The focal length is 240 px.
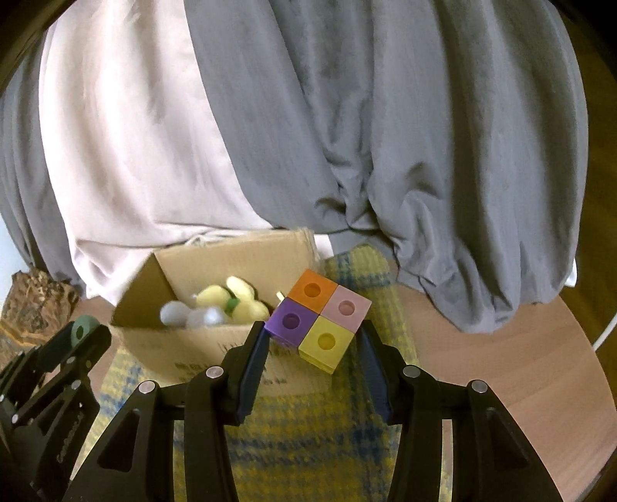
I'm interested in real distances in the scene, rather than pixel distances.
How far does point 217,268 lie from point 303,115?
24.6 centimetres

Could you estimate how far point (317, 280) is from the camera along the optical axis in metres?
0.123

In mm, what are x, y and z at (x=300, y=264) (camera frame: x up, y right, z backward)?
(1, -14, -320)

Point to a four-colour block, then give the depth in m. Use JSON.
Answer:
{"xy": [320, 319], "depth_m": 0.112}

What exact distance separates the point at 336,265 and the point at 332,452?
0.343 metres

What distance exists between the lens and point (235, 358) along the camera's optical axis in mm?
83

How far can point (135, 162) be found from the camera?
0.307 metres

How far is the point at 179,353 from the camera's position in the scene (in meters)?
0.195

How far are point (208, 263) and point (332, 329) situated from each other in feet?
0.829

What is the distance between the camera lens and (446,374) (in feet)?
0.875

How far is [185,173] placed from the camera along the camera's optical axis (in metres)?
0.347

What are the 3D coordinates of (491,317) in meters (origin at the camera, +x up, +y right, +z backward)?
(-0.078, 0.268, -0.273)

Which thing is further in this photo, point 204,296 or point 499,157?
point 204,296

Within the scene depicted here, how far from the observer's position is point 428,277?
365 mm

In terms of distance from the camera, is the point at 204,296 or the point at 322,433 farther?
the point at 204,296

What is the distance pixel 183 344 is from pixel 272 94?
1.054 feet

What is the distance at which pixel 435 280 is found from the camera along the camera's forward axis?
36.3 centimetres

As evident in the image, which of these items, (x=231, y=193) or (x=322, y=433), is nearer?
(x=322, y=433)
